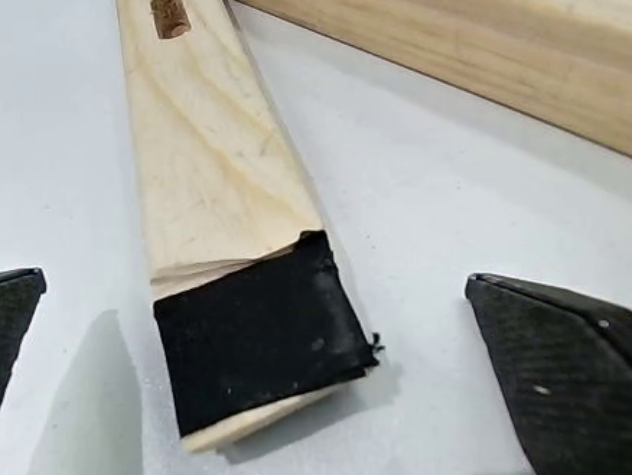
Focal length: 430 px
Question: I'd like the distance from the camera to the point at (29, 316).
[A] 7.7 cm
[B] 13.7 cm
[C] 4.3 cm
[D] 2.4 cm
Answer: A

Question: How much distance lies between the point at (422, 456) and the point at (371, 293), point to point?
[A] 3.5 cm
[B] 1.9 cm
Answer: A

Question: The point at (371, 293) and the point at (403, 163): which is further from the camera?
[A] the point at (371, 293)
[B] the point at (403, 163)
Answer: B

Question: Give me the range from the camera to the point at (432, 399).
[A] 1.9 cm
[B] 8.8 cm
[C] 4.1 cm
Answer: B

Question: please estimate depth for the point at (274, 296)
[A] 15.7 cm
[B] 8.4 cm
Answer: B

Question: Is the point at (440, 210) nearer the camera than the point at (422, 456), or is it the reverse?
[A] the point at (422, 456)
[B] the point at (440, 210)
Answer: A

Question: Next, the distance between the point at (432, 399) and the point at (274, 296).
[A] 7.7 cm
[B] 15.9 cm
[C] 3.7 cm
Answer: C

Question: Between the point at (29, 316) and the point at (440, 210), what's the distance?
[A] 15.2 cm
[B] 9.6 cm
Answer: B

